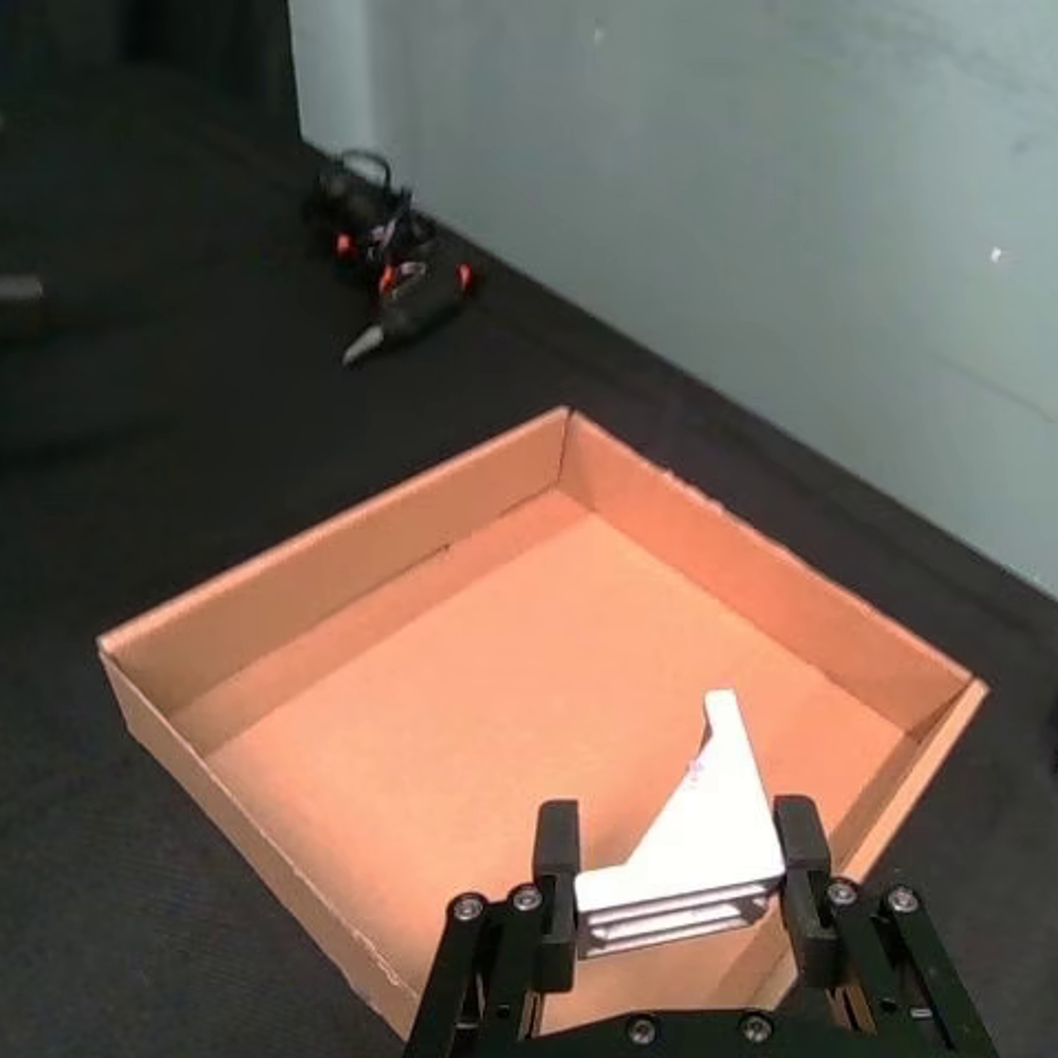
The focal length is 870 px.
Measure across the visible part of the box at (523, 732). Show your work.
True span ≈ 21.1 cm
Endpoints: (253, 865), (829, 583)
Span in pixels = √((829 - 253)² + (865 - 583)²) = 641 px
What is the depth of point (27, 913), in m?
0.23
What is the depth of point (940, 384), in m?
0.68
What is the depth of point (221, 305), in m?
0.45
